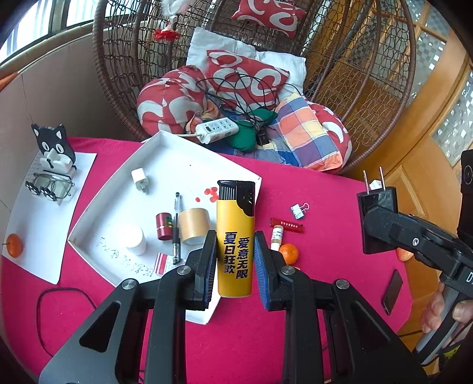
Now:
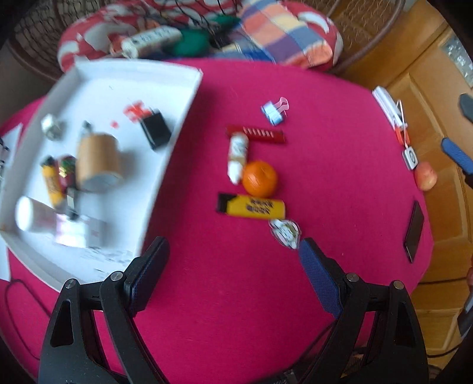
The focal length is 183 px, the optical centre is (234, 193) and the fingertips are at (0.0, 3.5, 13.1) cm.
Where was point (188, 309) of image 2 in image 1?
[236, 327]
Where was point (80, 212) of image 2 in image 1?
[180, 259]
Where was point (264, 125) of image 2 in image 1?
[292, 220]
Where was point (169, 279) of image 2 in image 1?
[228, 307]
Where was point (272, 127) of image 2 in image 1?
[297, 222]
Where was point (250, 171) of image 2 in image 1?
[283, 249]
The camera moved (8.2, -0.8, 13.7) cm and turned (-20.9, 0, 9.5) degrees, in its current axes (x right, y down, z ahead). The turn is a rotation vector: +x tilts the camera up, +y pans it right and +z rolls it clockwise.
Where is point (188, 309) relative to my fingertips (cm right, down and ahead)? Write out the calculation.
Match in image 1: (236, 327)
Lens distortion: too large to triangulate
Depth ≈ 16.2 cm
Right of the camera ≈ -5.0 cm
Down from the camera ≈ 12.4 cm
Offset = (right, down, depth) − fingertips = (-5.0, 12.4, 16.2) − (0.0, 3.5, 13.1) = (-5.0, 8.9, 3.1) cm
Would closing now pinch that exact spot? no
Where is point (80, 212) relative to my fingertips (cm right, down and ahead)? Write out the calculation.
Match in image 1: (180, 259)
Lens distortion: too large to triangulate
Depth ≈ 15.6 cm
Right of the camera ≈ -18.0 cm
Down from the camera ≈ 2.3 cm
Offset = (right, down, depth) − fingertips = (-18.0, 2.3, 15.6) − (0.0, 3.5, 13.1) = (-18.0, -1.2, 2.5) cm
Would closing now pinch that exact spot? no
